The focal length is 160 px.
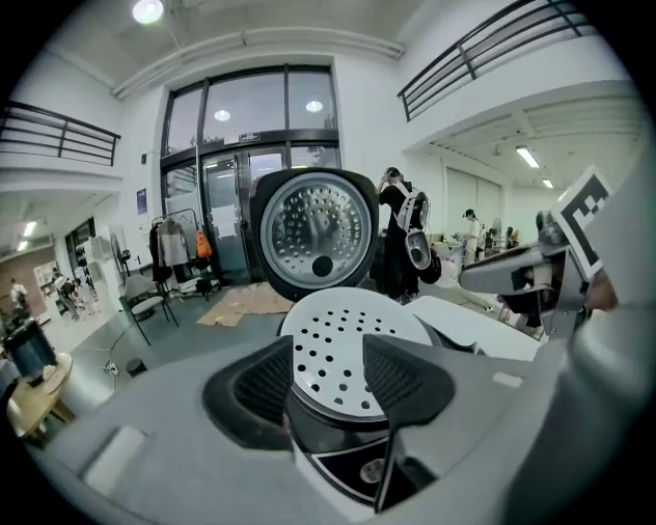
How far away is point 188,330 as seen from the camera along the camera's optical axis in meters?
1.453

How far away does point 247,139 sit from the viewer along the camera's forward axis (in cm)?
205.6

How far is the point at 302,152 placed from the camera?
2.383 m

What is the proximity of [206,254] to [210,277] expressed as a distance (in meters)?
0.689

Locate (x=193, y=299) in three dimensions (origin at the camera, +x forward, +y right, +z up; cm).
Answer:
(216.5, -230.9, -64.3)

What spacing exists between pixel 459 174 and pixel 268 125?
4.250m

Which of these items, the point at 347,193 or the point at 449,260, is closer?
the point at 347,193

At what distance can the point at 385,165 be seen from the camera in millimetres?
2410

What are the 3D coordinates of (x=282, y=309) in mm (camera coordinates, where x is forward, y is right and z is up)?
(1939, -583, -614)

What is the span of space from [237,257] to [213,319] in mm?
1249

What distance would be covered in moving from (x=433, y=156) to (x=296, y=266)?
382.2 cm

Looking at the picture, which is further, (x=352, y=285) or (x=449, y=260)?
(x=449, y=260)

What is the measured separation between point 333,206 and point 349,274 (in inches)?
6.00

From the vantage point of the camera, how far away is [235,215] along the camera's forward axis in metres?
2.432

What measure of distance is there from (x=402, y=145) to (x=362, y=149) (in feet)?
2.722

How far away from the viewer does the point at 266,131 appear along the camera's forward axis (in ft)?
6.857

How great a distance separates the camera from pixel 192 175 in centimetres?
205.3

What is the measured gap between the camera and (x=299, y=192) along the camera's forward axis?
0.859 feet

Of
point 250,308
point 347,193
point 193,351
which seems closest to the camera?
point 347,193

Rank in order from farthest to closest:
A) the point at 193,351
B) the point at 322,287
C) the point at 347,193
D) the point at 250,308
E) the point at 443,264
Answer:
1. the point at 443,264
2. the point at 250,308
3. the point at 193,351
4. the point at 322,287
5. the point at 347,193

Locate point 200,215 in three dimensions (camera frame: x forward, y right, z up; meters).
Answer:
(2.237, -2.235, 0.829)

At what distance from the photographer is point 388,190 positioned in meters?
1.596
